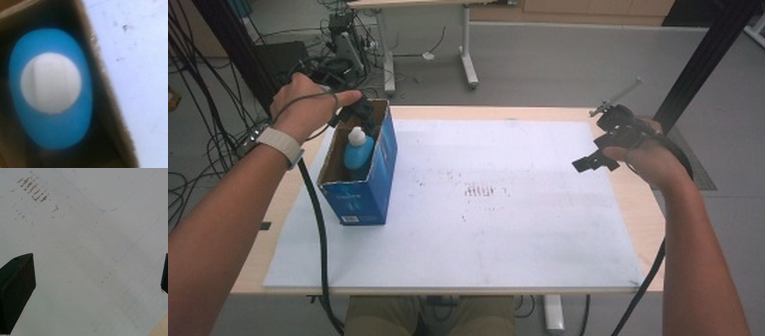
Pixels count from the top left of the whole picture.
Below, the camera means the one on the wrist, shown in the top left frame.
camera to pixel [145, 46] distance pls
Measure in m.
0.341 metres

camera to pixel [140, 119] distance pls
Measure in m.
0.346 metres

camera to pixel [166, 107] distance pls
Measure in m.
0.350 metres

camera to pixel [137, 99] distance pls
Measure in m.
0.344 metres

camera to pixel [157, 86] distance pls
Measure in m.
0.346 metres

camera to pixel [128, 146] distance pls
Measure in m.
0.169 metres

